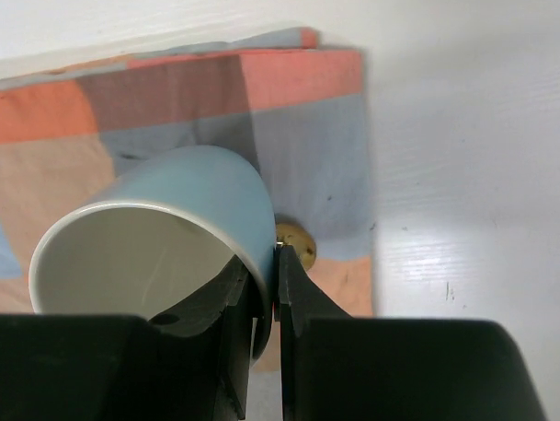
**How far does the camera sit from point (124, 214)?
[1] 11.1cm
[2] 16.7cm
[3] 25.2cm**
[2] 16.7cm

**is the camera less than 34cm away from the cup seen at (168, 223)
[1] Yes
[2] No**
[1] Yes

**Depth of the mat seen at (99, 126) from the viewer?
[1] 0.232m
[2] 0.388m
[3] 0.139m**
[1] 0.232m

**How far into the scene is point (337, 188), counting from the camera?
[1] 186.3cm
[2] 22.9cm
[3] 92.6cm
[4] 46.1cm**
[2] 22.9cm

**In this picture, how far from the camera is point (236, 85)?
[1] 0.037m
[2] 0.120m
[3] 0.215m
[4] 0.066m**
[3] 0.215m

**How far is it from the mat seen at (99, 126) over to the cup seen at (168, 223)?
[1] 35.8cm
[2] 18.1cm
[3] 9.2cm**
[3] 9.2cm

